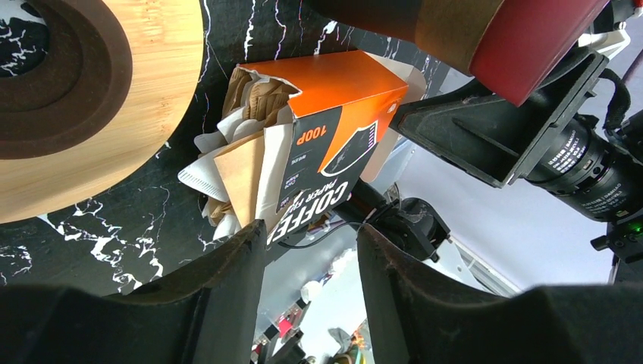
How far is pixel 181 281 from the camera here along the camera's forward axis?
0.078 meters

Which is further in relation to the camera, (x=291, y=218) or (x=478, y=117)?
(x=291, y=218)

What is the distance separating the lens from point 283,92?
18.7 centimetres

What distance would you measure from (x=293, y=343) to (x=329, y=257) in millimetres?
439

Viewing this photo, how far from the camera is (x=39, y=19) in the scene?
0.109m

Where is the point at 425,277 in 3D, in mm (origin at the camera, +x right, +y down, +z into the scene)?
(27, 23, 81)

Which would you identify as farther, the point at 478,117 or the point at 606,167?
the point at 606,167

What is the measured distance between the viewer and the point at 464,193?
68.0cm

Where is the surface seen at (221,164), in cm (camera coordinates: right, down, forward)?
(-4.9, -1.1, 17.1)

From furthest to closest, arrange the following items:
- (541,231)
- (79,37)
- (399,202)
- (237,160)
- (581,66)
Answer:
(541,231) → (399,202) → (581,66) → (237,160) → (79,37)

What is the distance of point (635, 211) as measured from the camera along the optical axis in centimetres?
25.6

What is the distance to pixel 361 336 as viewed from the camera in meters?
2.326

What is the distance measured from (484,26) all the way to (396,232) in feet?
0.966

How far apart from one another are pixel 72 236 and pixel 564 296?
0.700 ft

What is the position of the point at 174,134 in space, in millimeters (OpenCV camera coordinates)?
(-80, -29, 186)

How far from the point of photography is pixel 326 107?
0.186 m

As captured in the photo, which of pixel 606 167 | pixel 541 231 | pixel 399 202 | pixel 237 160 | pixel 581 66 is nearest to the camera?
pixel 237 160

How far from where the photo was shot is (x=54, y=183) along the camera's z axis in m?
0.122

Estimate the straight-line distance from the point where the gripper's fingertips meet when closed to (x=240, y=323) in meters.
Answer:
0.060

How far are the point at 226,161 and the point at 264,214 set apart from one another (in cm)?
6.2

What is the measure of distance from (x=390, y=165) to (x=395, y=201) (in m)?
0.195

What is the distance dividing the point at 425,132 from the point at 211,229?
0.626ft

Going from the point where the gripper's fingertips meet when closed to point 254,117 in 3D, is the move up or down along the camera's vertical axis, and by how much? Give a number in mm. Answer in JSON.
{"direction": "up", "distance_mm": 57}

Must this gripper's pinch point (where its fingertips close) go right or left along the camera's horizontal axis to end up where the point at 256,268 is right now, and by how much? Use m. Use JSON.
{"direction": "left", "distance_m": 0.020}

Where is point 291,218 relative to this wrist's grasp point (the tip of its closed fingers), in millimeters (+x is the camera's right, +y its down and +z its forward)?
(-17, 9, 111)

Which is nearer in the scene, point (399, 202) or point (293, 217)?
point (293, 217)

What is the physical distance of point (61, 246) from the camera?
175 millimetres
